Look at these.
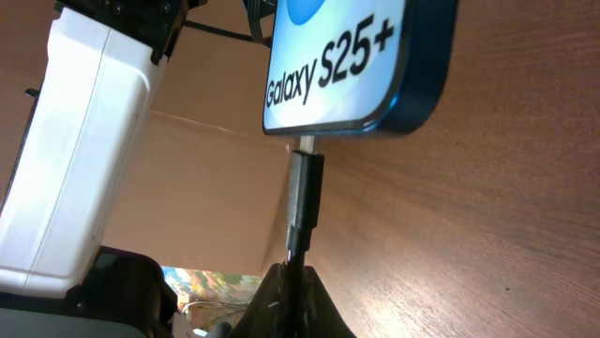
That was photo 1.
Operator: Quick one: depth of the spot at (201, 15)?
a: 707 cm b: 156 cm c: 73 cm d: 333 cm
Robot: c
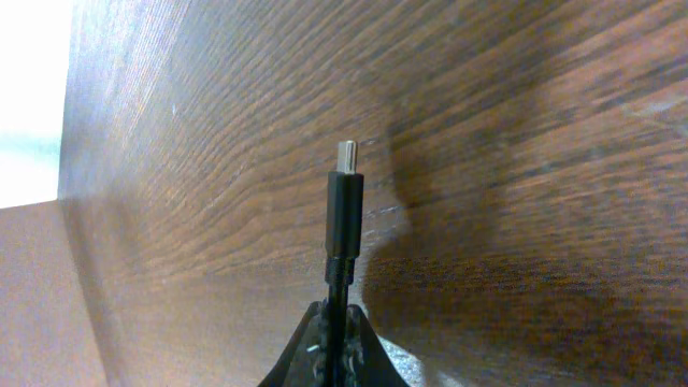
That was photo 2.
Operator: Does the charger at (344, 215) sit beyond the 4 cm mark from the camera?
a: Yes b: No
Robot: a
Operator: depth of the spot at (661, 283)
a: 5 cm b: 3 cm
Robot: a
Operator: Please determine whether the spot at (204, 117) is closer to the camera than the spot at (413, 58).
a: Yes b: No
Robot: b
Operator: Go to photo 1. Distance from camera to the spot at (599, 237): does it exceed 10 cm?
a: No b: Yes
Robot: b
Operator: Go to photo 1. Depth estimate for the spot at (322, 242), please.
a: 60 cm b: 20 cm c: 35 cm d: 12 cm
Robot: a
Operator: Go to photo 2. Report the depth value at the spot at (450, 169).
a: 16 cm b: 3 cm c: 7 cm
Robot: c
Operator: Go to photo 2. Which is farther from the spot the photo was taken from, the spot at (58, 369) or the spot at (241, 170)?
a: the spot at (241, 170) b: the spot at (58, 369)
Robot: b
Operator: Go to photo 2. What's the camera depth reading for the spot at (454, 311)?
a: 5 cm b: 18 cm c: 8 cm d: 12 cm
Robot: c
